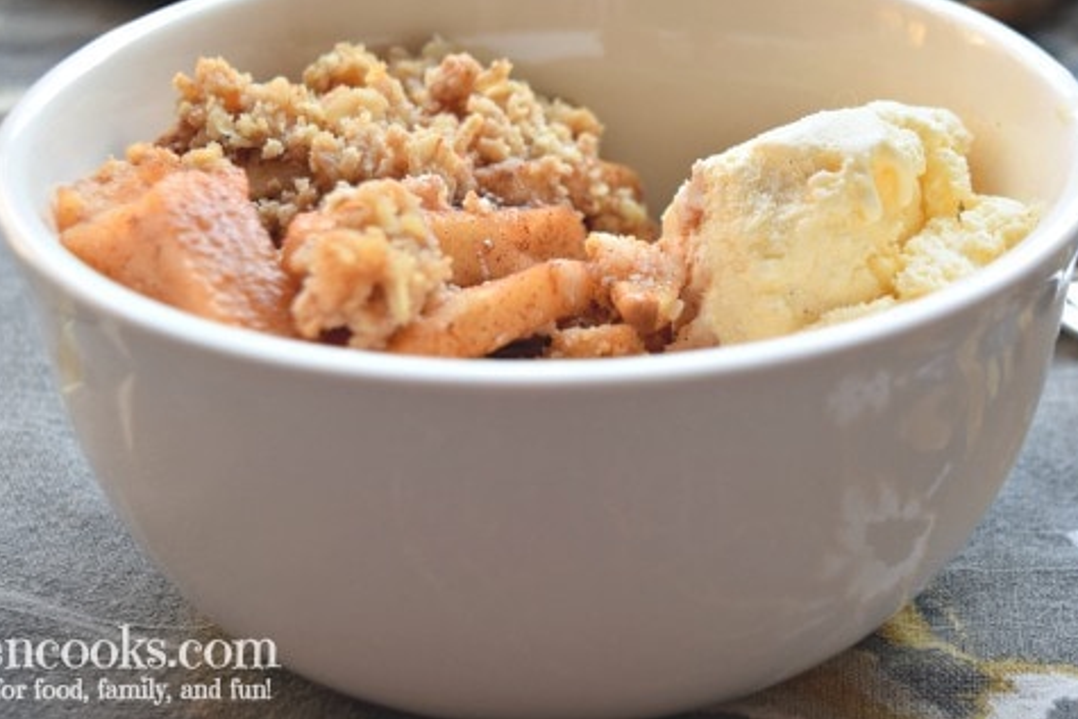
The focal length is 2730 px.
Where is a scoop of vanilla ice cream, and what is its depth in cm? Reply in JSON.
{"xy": [831, 223], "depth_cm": 36.1}
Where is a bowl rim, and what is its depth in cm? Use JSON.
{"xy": [532, 373], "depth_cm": 31.0}
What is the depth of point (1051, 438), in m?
0.428
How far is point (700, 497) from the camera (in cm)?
31.8
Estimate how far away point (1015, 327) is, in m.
0.335
